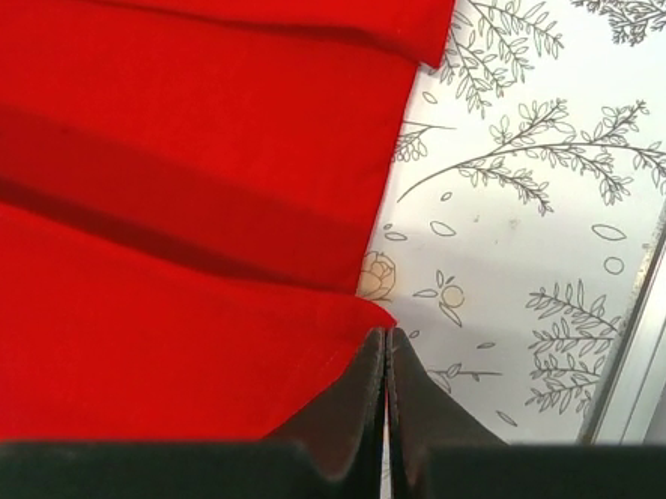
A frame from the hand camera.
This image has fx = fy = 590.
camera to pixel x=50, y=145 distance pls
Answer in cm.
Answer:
22.4 cm
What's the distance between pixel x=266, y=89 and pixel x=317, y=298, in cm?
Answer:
7.4 cm
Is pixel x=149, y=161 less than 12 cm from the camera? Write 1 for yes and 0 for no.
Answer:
0
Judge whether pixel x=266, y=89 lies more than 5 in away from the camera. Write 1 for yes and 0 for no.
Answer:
1
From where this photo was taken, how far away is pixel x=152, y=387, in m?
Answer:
0.213 m
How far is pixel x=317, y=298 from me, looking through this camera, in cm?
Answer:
20.2 cm
